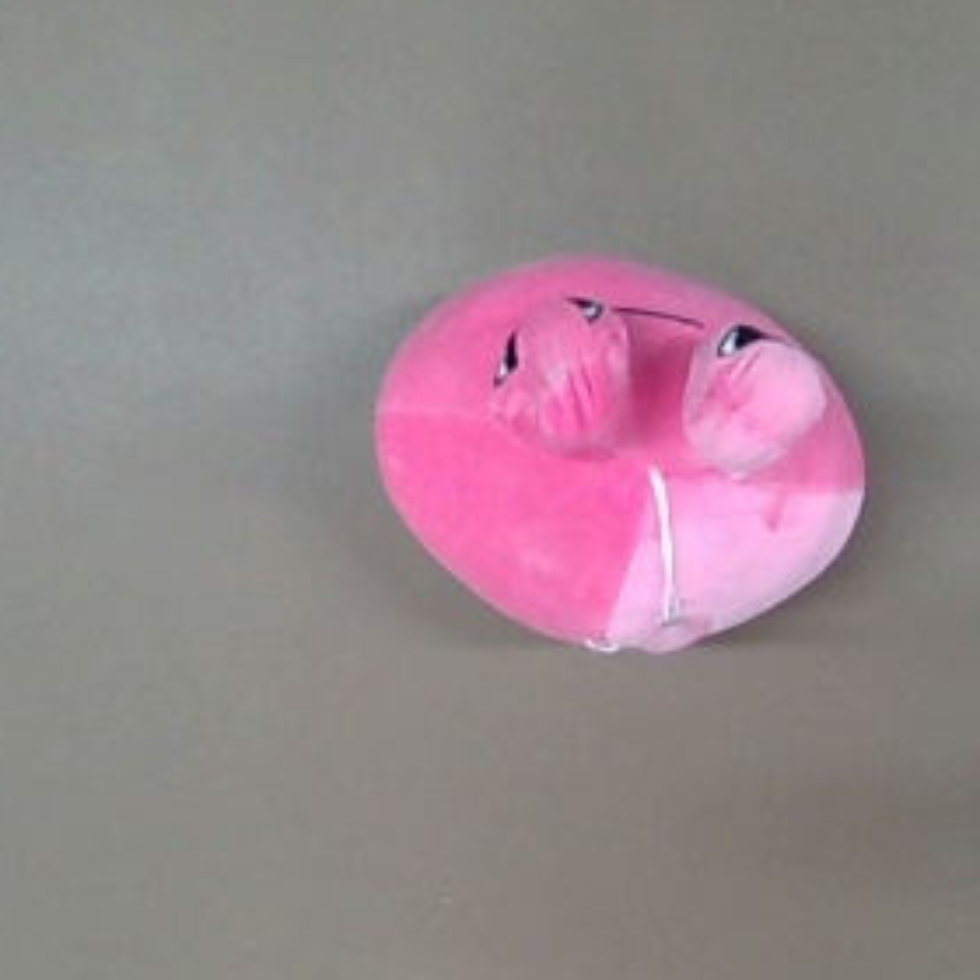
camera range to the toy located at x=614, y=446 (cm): 46.8
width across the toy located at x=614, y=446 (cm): 18.7
